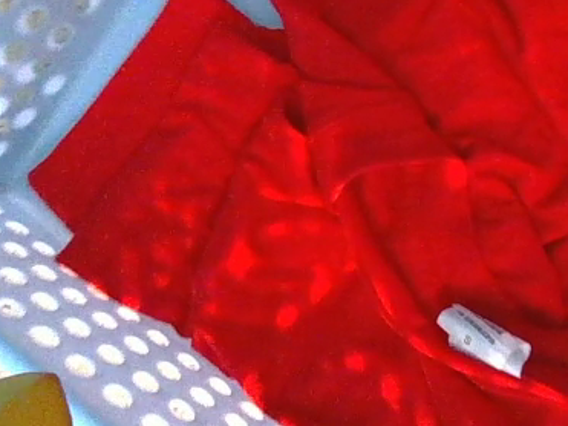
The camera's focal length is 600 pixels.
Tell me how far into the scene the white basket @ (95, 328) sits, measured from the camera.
8.2 inches
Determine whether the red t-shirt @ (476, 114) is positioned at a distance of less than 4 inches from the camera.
No
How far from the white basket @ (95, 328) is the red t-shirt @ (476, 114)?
5.7 inches
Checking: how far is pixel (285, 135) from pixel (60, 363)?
3.9 inches
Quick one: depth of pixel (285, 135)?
8.1 inches
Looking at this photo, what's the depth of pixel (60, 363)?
7.2 inches
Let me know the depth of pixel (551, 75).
7.5 inches
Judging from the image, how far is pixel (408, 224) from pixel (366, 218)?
0.6 inches
